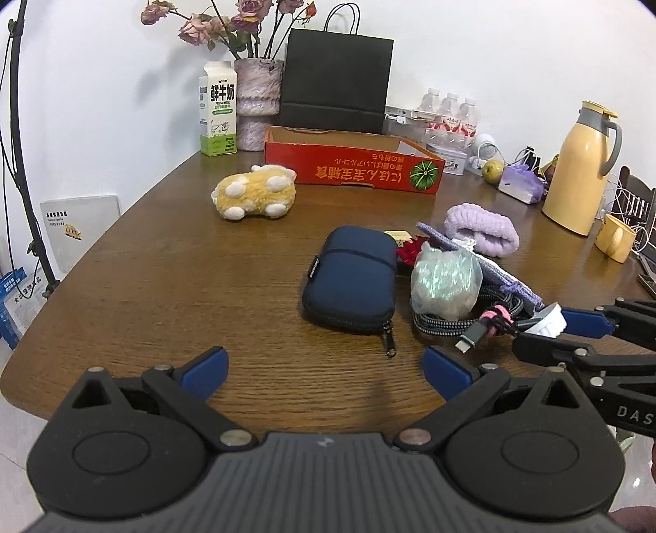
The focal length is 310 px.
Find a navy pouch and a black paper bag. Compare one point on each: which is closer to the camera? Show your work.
Navy pouch: at (349, 289), depth: about 23.4 cm
Black paper bag: at (335, 78), depth: about 62.8 cm
Depths: 23.4 < 62.8
Closer to the camera: navy pouch
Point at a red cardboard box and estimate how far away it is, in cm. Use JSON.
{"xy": [324, 158], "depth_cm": 48.4}
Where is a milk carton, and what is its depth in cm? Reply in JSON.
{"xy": [219, 80], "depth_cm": 56.1}
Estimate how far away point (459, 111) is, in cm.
76.3
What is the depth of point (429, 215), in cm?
45.9
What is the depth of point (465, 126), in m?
0.758
